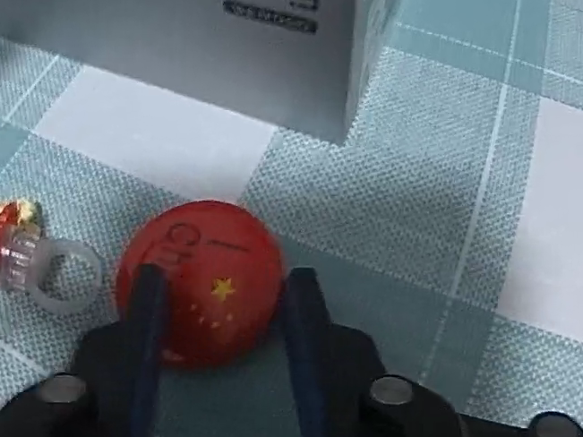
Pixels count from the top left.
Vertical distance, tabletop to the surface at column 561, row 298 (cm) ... 0.0
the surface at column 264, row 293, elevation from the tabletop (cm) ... 1.5
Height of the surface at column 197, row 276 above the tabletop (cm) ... 1.7
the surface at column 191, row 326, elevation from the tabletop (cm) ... 1.6
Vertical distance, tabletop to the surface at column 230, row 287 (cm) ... 1.6
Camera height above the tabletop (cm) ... 13.0
